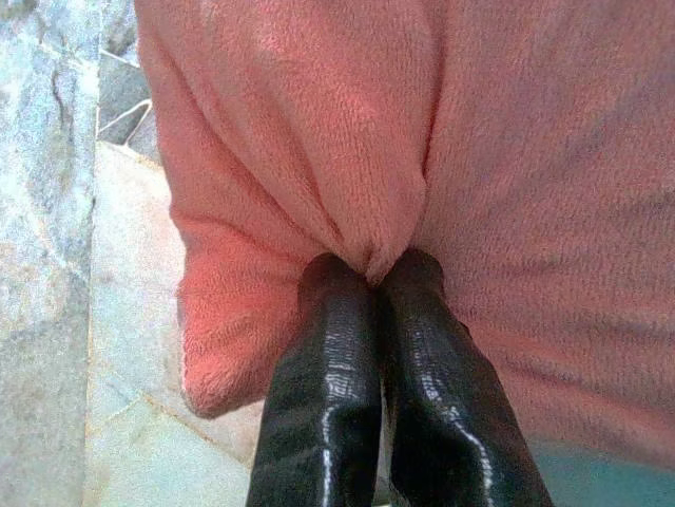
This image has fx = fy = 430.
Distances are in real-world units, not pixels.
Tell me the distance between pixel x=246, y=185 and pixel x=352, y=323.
4.9 centimetres.
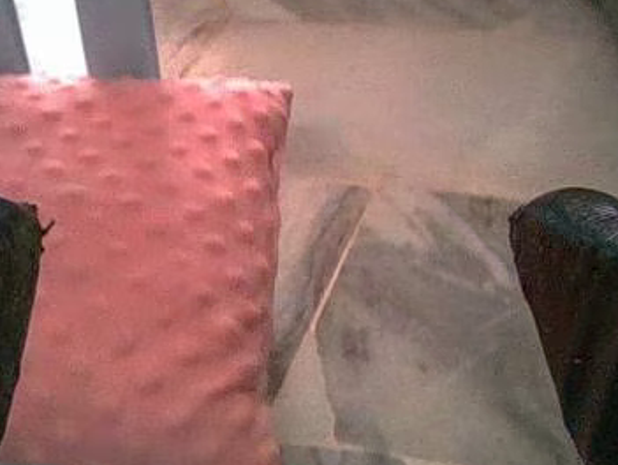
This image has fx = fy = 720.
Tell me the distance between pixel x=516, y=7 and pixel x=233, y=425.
88.3 centimetres.
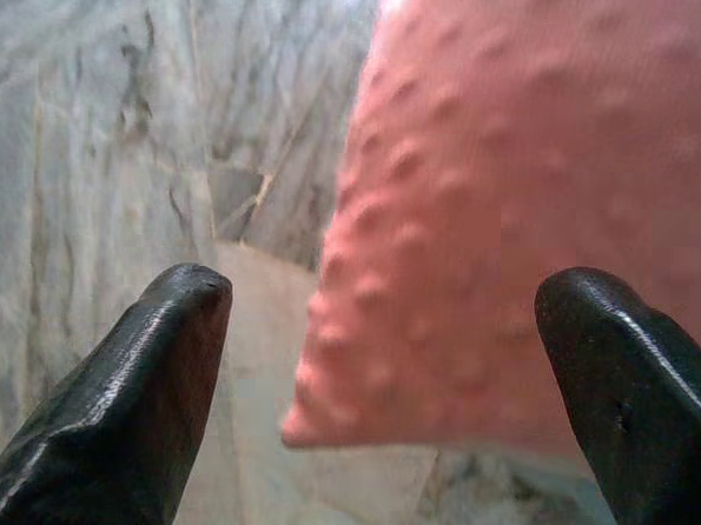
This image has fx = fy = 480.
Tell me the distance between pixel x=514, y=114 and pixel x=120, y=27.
88.0 centimetres.
